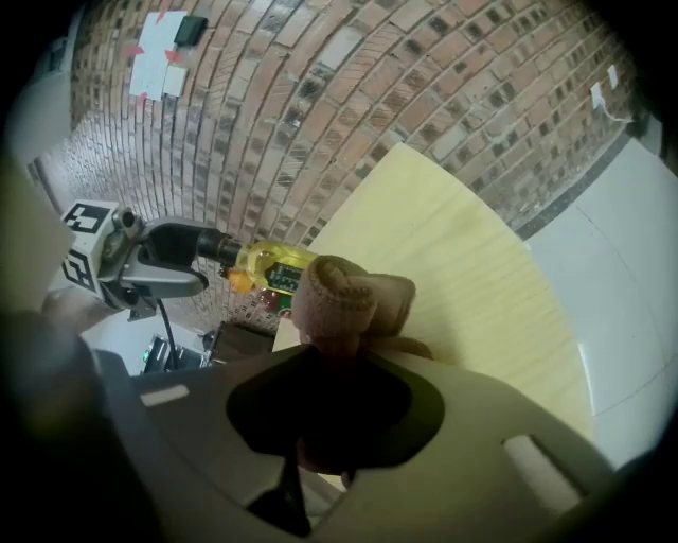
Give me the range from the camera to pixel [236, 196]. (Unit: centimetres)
50.4
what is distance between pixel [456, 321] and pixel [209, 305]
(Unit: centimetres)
209.2
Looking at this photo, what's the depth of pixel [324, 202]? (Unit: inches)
20.3
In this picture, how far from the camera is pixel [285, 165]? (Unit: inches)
16.7
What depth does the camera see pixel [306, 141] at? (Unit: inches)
14.5
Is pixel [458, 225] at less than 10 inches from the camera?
yes
